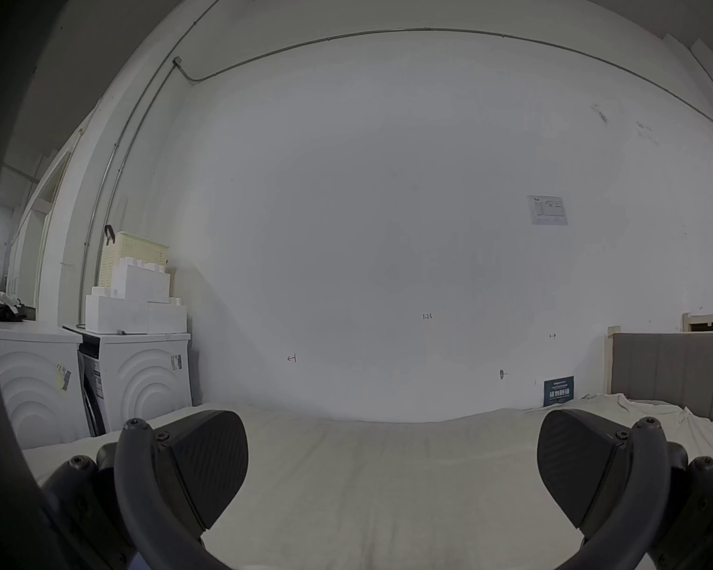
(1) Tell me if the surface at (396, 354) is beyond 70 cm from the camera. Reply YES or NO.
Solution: YES.
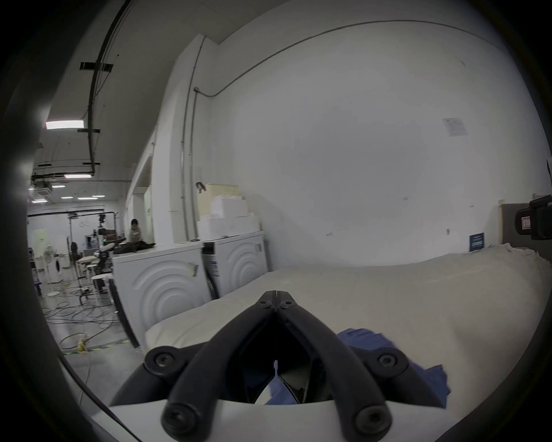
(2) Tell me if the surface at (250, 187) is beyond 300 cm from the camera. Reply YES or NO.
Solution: NO.
